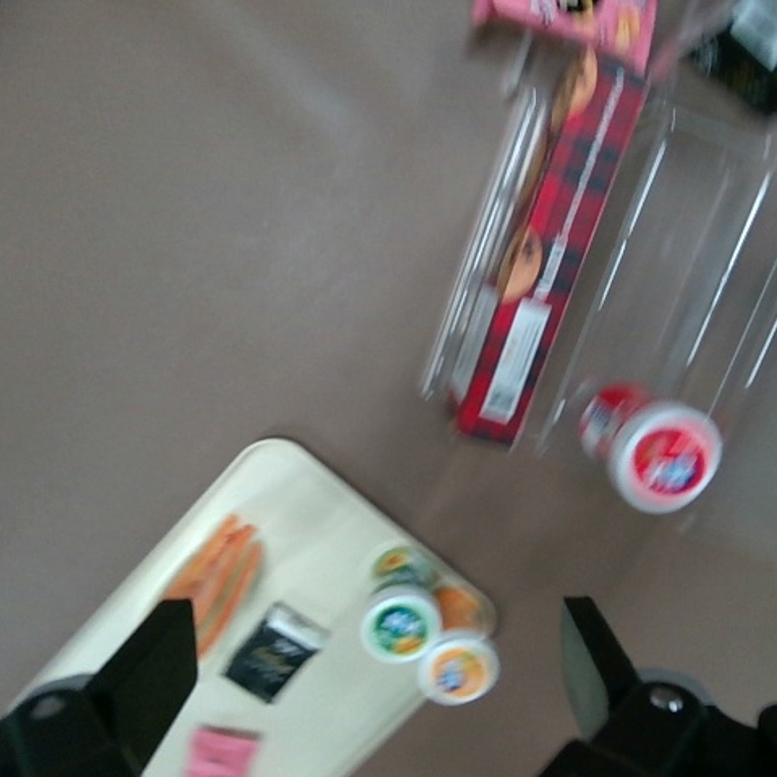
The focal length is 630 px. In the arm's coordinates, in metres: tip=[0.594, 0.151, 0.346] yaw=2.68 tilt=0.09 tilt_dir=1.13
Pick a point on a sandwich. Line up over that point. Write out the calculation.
Sandwich: pixel (217, 577)
Spot straight below the gripper: (411, 362)
Error right in the image ≈ -0.165 m
Error up in the image ≈ -0.174 m
Image right, in the arm's axes = (cos(yaw), sin(yaw)) = (cos(2.68), sin(2.68)) = (-0.895, 0.445)
Image up, in the arm's axes = (-sin(yaw), cos(yaw)) = (-0.445, -0.895)
Move = error right * image right + error up * image up = -0.165 * (-0.895, 0.445) + (-0.174) * (-0.445, -0.895) = (0.225, 0.082) m
Target = tip + move = (0.594, 0.151) + (0.225, 0.082) = (0.819, 0.233) m
Distance to move = sqrt(0.225^2 + 0.082^2) = 0.239 m
Already lined up (within 0.02 m)? 0.239 >= 0.02, so no
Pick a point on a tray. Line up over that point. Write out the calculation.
Tray: pixel (322, 525)
Spot straight below the gripper: (411, 362)
Error right in the image ≈ -0.077 m
Error up in the image ≈ -0.135 m
Image right, in the arm's axes = (cos(yaw), sin(yaw)) = (cos(2.68), sin(2.68)) = (-0.895, 0.445)
Image up, in the arm's axes = (-sin(yaw), cos(yaw)) = (-0.445, -0.895)
Move = error right * image right + error up * image up = -0.077 * (-0.895, 0.445) + (-0.135) * (-0.445, -0.895) = (0.129, 0.087) m
Target = tip + move = (0.594, 0.151) + (0.129, 0.087) = (0.723, 0.238) m
Distance to move = sqrt(0.129^2 + 0.087^2) = 0.156 m
Already lined up (within 0.02 m)? 0.156 >= 0.02, so no
